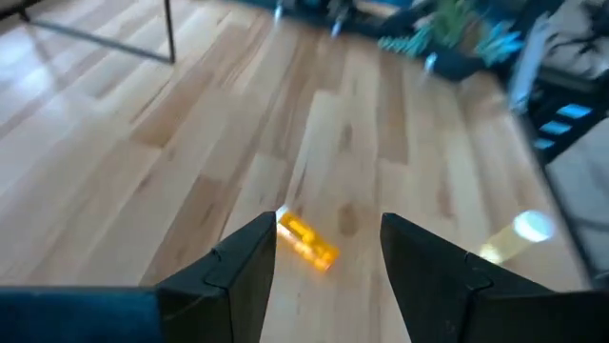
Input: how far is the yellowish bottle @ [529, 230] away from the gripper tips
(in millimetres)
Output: About 236 mm
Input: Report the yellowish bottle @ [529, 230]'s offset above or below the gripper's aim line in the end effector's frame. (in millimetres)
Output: Down by 78 mm
